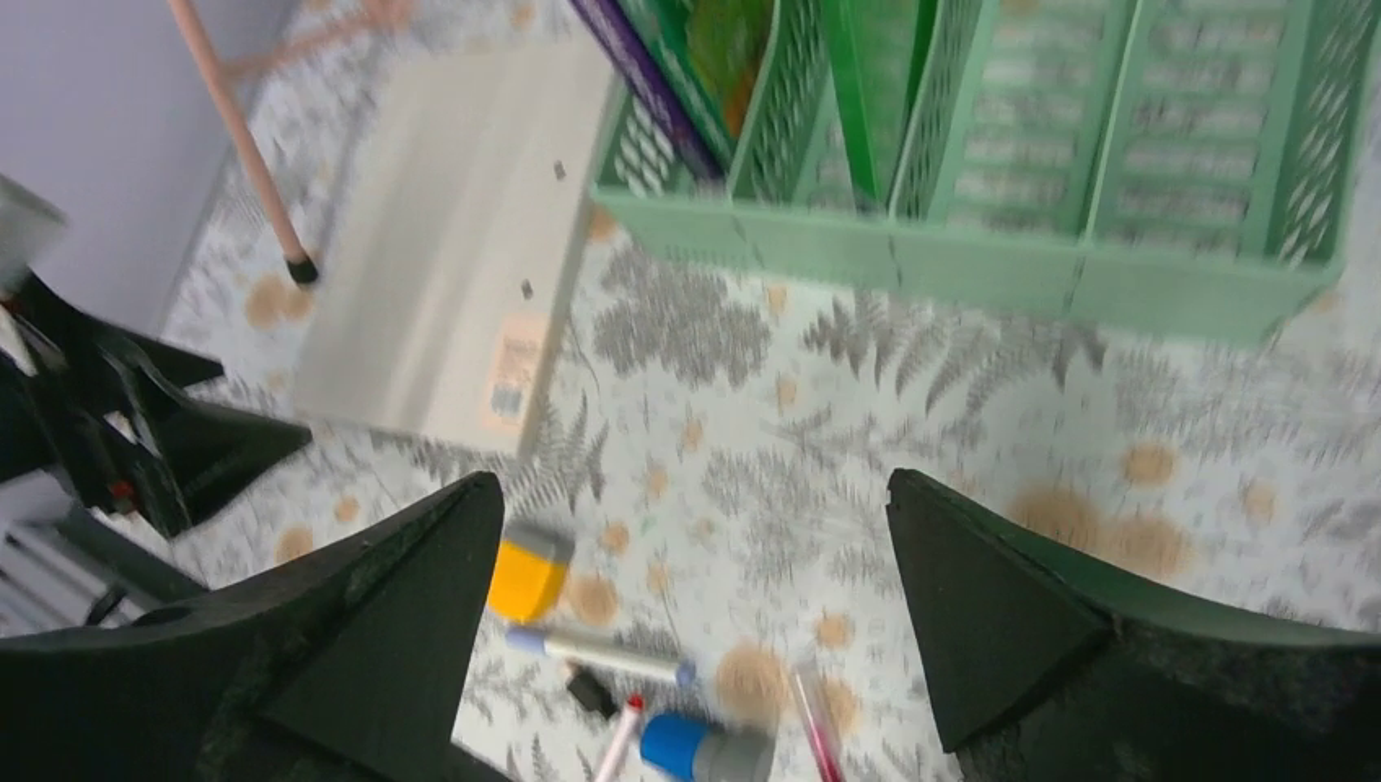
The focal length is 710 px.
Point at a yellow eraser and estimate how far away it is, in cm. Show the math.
Position in the image: (525, 585)
Edges: (513, 619), (543, 530)
Size in pixels = √((543 - 513)² + (619 - 530)²) = 94 px
True size ≈ 5.5 cm
Distance = focal length × true size / size in pixels = 710 × 5.5 / 94 = 41.5 cm
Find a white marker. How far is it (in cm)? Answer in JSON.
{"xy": [596, 652], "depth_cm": 40.4}
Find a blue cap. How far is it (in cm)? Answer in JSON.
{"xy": [525, 639], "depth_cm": 42.5}
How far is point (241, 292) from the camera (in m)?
0.60
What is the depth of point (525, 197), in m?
0.49
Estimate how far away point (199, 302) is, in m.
0.62
